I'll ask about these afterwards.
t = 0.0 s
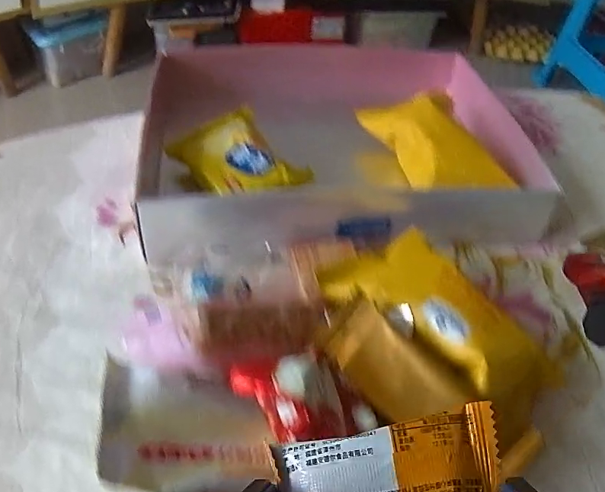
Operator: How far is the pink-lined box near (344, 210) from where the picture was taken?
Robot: Estimated at 0.311 m.
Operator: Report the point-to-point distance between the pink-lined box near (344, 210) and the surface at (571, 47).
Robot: I get 1.147 m.
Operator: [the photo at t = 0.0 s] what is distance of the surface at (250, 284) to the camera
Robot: Around 0.300 m.
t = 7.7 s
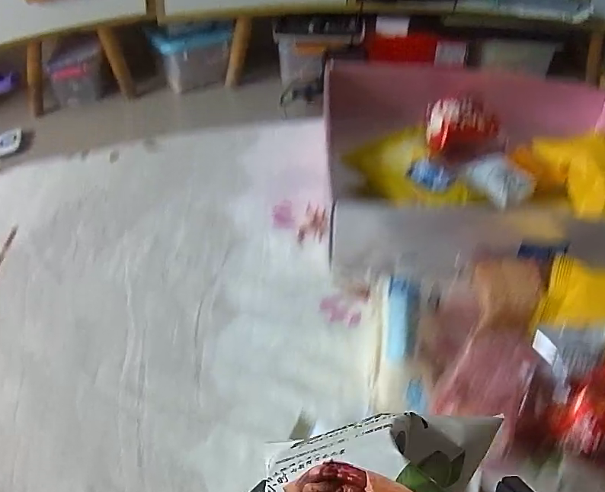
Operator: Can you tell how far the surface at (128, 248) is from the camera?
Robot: 0.351 m or so.
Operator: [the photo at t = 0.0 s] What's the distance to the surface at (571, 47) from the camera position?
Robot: Roughly 1.179 m.
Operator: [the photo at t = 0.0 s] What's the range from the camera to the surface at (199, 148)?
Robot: That's 0.366 m.
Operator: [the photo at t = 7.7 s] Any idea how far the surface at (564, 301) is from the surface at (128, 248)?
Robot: It comes to 0.260 m.
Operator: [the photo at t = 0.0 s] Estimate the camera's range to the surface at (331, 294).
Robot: 0.268 m.
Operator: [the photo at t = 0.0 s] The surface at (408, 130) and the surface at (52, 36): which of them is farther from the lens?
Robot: The surface at (52, 36), it's more distant.
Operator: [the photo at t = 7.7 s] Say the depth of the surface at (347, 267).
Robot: Depth: 0.327 m.
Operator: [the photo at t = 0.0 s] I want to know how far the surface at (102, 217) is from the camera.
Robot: Around 0.351 m.
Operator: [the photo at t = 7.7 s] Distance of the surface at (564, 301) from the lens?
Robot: It's roughly 0.271 m from the lens.
